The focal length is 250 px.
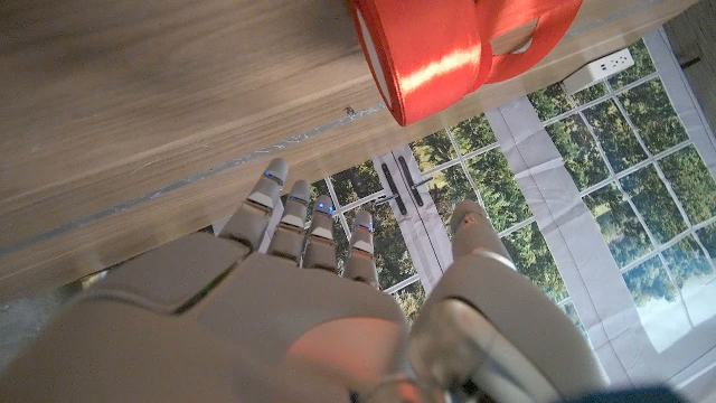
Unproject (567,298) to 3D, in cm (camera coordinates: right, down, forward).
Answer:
(50.3, 20.0, 61.0)

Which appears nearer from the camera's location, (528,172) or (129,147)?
(129,147)

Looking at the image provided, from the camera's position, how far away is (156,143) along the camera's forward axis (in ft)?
0.71

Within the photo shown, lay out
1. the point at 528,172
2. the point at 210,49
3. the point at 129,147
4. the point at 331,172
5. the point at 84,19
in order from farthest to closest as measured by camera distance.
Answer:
1. the point at 528,172
2. the point at 331,172
3. the point at 129,147
4. the point at 210,49
5. the point at 84,19

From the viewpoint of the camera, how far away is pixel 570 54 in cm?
50.0

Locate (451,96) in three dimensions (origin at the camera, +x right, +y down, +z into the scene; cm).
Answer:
(5.4, -6.3, 15.1)

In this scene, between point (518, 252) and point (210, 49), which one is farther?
point (518, 252)

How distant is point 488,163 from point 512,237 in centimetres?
18.2

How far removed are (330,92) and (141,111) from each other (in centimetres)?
15.5

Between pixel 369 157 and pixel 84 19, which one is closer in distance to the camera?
pixel 84 19

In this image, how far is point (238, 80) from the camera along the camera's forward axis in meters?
0.19

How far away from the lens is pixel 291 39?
174mm

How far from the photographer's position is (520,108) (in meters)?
0.68

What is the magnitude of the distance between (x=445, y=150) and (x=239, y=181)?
1.583 feet

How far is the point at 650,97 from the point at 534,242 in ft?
1.88

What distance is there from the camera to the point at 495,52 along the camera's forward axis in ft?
1.11

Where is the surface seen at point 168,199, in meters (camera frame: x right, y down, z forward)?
(-0.260, -0.013, 0.333)

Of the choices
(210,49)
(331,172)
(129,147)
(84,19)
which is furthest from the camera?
(331,172)

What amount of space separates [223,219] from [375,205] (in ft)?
1.11

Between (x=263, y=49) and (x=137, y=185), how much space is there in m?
0.21

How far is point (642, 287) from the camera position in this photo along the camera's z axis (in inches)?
24.91

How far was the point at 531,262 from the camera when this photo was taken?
613mm

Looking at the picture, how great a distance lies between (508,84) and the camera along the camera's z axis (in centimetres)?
50.8
